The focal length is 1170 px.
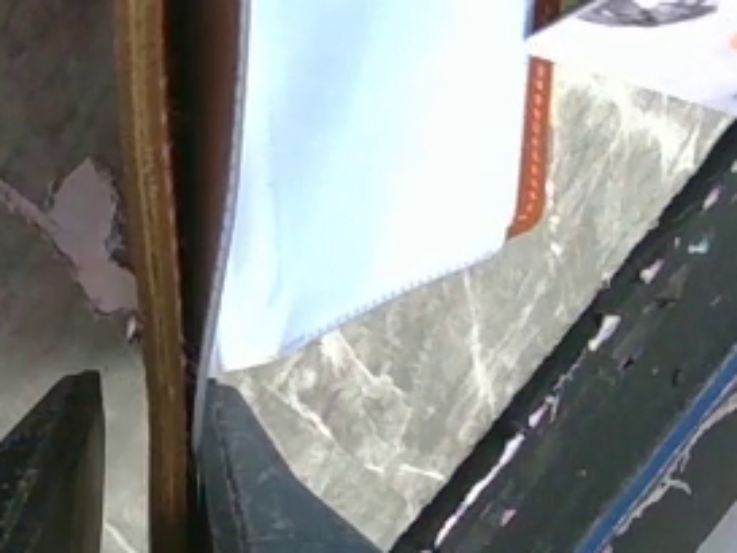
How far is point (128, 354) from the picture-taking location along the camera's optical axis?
19.0cm

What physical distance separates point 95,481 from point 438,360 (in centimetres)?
11.6

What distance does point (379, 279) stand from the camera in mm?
208

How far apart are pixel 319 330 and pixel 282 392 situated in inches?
0.78

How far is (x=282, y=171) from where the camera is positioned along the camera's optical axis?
18.0cm

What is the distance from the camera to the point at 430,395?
25.2 cm

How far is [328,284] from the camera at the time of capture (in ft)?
0.651

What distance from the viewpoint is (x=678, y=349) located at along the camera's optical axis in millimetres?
311

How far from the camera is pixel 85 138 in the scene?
16.7cm

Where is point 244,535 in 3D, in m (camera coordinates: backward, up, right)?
(-0.092, -0.021, -0.010)

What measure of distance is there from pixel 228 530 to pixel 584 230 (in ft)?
0.593

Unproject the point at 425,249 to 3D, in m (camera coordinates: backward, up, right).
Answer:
(-0.212, 0.005, 0.009)

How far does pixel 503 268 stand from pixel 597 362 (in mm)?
54

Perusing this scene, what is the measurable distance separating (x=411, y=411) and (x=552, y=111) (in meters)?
0.068

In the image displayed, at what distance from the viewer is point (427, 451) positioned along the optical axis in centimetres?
26.0

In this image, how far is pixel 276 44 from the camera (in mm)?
168

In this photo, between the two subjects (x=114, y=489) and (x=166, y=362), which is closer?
(x=166, y=362)

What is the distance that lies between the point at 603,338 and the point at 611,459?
42mm

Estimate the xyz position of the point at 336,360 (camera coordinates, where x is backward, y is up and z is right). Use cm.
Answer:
(-22.6, -1.6, -0.7)

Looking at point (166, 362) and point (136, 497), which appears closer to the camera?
point (166, 362)
